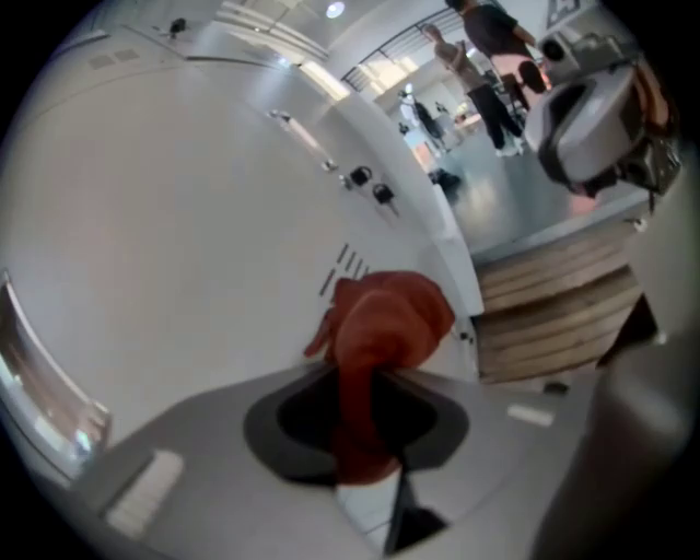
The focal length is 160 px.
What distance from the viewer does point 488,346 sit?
0.670 metres

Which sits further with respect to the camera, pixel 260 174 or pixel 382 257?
pixel 382 257

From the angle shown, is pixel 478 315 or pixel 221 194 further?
pixel 478 315

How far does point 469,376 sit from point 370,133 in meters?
0.836

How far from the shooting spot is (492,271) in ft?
2.783

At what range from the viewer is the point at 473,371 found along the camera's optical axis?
1.689 feet

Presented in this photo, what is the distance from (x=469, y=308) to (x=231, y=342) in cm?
88.7

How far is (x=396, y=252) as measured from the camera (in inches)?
9.40

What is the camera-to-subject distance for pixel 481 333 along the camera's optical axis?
737mm

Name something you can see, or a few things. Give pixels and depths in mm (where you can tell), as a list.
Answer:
- grey locker door (197, 219)
- red cloth (382, 322): 102 mm
- vent slits (347, 263): 151 mm

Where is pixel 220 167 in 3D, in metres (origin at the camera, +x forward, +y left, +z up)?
(0.082, 0.090, 0.078)

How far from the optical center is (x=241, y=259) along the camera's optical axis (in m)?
0.084

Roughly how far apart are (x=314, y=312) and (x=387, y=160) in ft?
1.563

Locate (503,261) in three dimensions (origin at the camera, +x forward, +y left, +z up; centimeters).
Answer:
(82.7, -96.7, 11.9)

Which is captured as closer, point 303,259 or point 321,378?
point 321,378

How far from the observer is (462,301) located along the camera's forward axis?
0.627 meters

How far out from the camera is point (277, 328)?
89 millimetres

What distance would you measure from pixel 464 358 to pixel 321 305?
1.706ft
